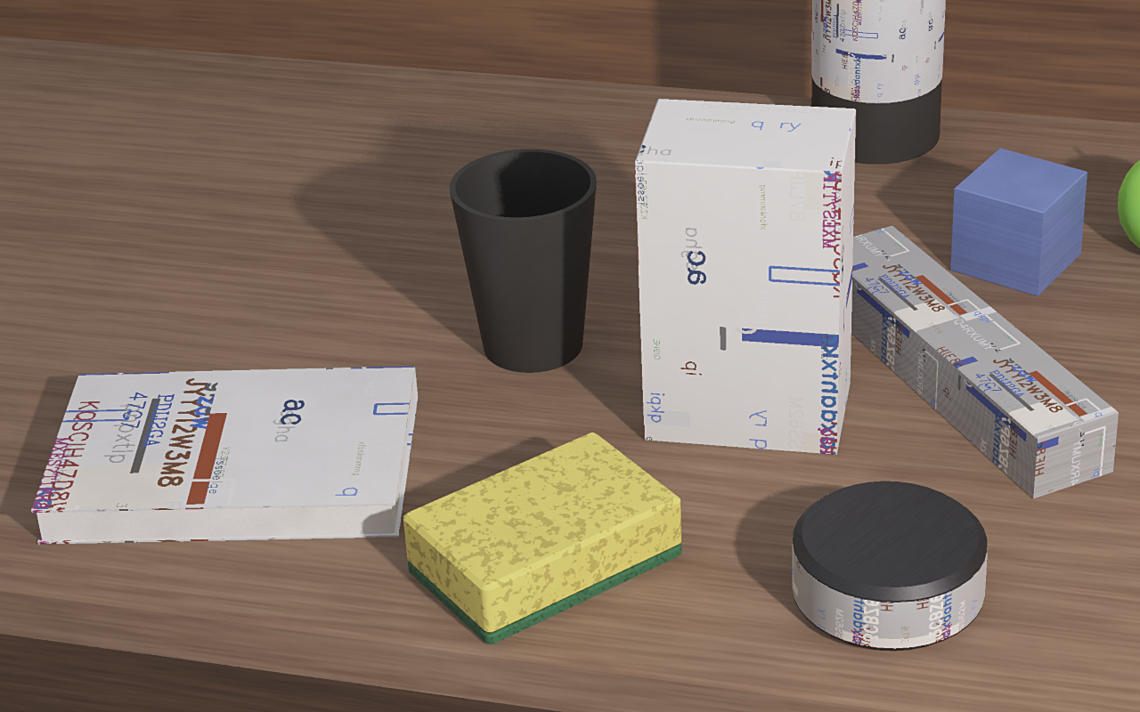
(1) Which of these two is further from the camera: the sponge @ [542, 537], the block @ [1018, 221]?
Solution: the block
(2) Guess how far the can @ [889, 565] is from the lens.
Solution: 41.5 inches
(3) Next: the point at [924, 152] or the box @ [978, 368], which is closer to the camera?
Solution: the box @ [978, 368]
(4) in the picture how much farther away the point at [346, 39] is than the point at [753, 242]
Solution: 24.0 inches
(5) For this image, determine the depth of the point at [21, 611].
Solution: 44.5 inches
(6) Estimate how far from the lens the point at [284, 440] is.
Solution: 46.5 inches
